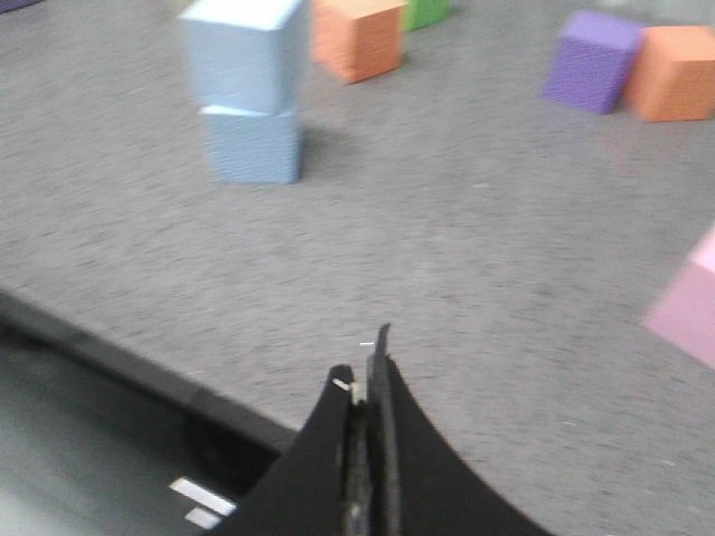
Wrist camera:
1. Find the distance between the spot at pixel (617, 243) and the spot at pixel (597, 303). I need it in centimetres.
6 centimetres
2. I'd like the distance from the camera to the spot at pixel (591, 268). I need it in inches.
15 inches
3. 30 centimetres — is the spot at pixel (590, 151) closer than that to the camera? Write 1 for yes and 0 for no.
0
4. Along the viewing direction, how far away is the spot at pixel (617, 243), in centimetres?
39 centimetres
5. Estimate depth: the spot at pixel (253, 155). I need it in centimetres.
40 centimetres
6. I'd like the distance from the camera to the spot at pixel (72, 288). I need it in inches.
13 inches
